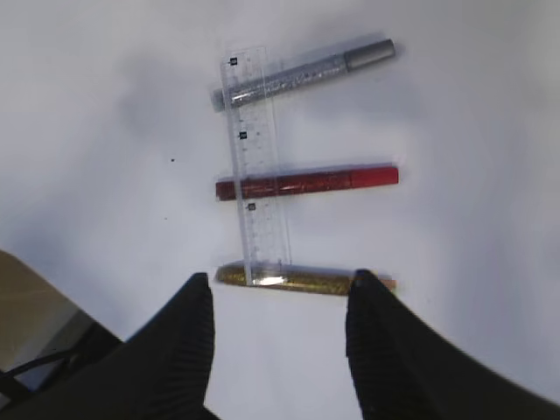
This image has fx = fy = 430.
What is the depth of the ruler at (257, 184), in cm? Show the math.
True size ≈ 16.9 cm
Edges: (241, 50), (270, 283)
Apparent size = √((270 − 241)² + (283 − 50)²) = 235 px
Distance = focal length × true size / apparent size = 430 × 16.9 / 235 = 30.9 cm
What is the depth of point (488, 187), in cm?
29.6
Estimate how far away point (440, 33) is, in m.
0.29
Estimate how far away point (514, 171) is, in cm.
29.3
